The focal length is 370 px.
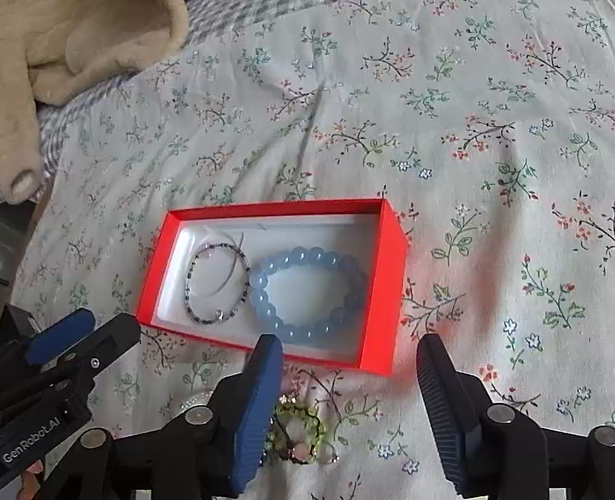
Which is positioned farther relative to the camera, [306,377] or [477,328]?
[306,377]

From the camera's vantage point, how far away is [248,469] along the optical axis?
0.241ft

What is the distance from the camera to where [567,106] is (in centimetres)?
24.0

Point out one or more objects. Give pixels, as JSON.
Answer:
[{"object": "thin multicoloured bead bracelet", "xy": [217, 282]}, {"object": "chunky light-blue bead bracelet", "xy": [305, 295]}]

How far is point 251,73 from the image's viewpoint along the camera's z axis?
407 millimetres

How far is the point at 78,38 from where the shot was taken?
26.86 inches

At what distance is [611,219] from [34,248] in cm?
74.8

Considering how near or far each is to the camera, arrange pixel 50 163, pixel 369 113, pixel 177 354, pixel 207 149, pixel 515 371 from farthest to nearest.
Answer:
pixel 50 163 > pixel 207 149 > pixel 369 113 > pixel 177 354 > pixel 515 371

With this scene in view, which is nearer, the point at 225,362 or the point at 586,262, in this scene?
the point at 586,262

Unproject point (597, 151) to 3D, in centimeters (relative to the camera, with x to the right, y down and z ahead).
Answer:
(21.0, -7.4, 20.3)

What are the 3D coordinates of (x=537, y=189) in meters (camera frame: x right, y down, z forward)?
(0.155, -0.042, 0.215)

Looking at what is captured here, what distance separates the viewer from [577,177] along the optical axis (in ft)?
0.675

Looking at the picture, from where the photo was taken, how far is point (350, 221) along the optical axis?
0.712ft

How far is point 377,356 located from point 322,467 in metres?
0.086

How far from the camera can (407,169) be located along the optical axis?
0.873 feet

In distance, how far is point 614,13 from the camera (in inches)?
8.85

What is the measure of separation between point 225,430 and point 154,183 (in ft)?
1.268

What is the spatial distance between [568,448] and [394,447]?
0.150m
